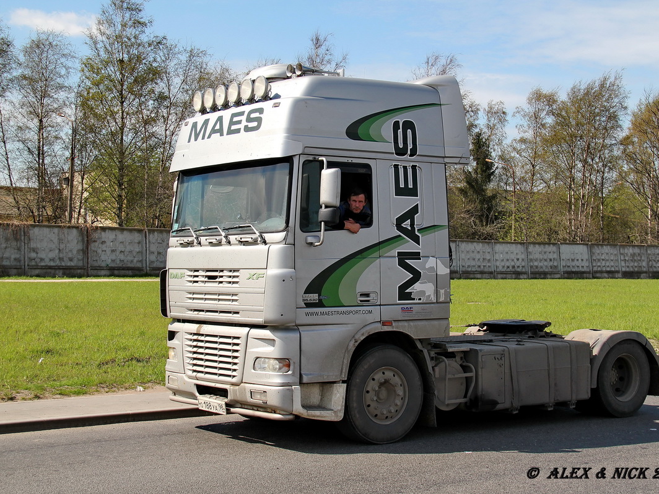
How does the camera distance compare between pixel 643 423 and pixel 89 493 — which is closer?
pixel 89 493

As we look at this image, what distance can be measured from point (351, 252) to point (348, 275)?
239 mm

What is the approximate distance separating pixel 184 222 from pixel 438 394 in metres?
3.40

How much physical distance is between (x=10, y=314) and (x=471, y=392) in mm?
11885

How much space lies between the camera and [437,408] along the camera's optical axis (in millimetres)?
8377

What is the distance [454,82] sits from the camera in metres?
8.40

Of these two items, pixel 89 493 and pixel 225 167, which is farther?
pixel 225 167

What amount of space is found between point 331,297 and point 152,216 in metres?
39.6

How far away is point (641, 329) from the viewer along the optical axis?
17878mm

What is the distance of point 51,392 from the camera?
9740mm

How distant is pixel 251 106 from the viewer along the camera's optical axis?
7555mm

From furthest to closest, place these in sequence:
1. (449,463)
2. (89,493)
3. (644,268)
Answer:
(644,268), (449,463), (89,493)

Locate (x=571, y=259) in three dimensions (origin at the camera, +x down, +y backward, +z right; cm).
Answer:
(86, -4747, 1640)

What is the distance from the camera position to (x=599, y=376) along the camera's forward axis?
9.17 metres

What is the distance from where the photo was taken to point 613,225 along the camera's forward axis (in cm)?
6623

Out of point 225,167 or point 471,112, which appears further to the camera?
point 471,112

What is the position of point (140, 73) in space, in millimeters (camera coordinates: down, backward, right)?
(-10709, -43899, -11663)

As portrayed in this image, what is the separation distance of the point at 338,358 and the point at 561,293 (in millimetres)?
25865

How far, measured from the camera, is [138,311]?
1806cm

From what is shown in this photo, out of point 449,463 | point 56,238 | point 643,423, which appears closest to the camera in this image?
point 449,463

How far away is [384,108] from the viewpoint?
7.77 metres

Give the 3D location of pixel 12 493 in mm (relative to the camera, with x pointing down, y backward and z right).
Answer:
(1964, -5678, -2526)

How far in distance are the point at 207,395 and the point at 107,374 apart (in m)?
3.90
